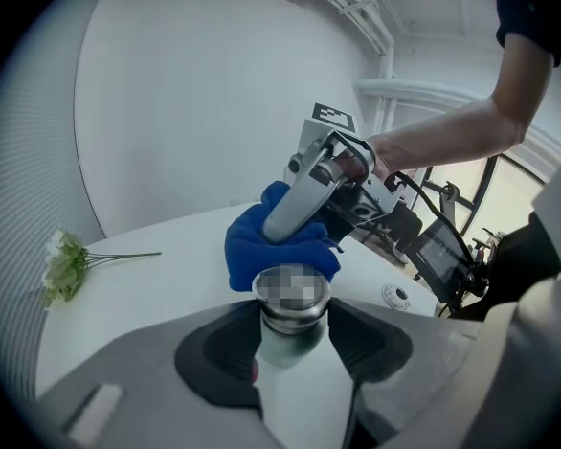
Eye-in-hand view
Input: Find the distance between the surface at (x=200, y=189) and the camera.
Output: It's roughly 1.175 m from the lens.
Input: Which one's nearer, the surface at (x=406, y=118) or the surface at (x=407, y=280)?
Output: The nearer one is the surface at (x=407, y=280).
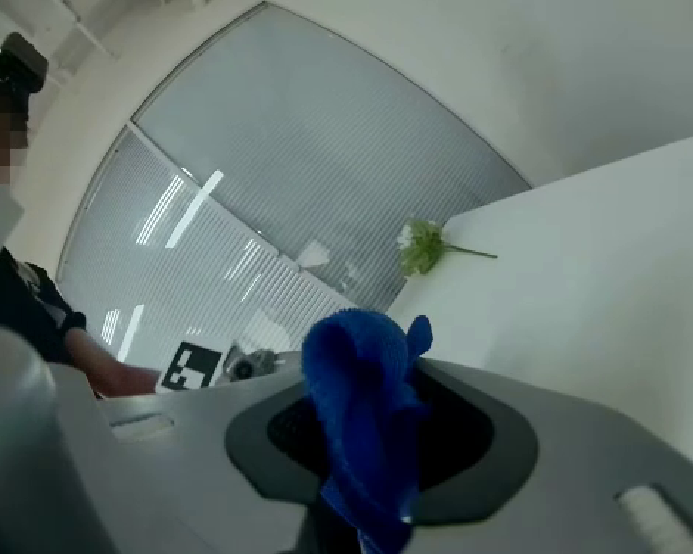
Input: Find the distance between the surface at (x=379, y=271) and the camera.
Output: It's roughly 0.918 m from the lens.
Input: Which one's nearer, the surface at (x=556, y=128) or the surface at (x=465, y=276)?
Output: The nearer one is the surface at (x=465, y=276).
